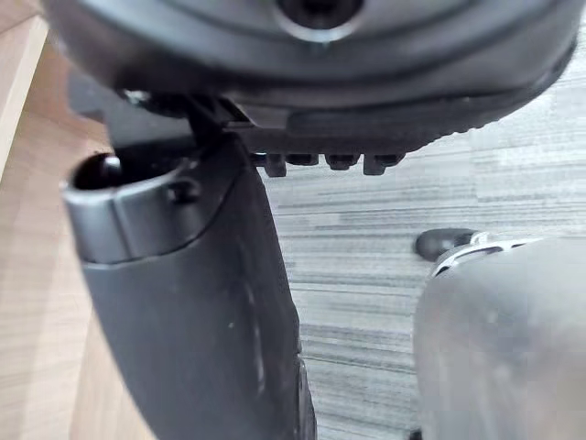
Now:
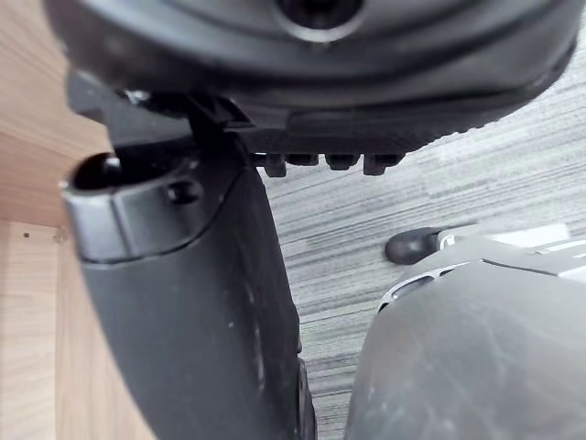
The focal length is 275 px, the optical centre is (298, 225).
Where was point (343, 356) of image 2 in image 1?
[351, 330]
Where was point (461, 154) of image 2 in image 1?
[524, 162]
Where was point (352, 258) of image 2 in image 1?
[380, 242]
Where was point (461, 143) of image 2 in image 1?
[528, 151]
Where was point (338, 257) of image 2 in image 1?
[367, 238]
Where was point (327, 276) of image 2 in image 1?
[352, 253]
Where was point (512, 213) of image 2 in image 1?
[562, 234]
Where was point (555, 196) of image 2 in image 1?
out of view
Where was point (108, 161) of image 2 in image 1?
on the gripper
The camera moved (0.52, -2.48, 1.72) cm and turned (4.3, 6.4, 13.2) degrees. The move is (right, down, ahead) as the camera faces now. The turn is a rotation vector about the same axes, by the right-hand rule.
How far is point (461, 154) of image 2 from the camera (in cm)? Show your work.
In image 1: (524, 162)
Lens distortion: small
With the camera's turn undone = (524, 162) rotated by (-4.3, -6.4, -13.2) degrees = (458, 145)
Shift in y = 145 − 154 = -9 px, too small to triangulate
Estimated depth ≈ 58.7 cm
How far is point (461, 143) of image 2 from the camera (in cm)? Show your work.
In image 1: (528, 151)
Lens distortion: small
With the camera's turn undone = (528, 151) rotated by (-4.3, -6.4, -13.2) degrees = (458, 135)
Shift in y = 135 − 143 = -8 px, too small to triangulate
Estimated depth ≈ 59.0 cm
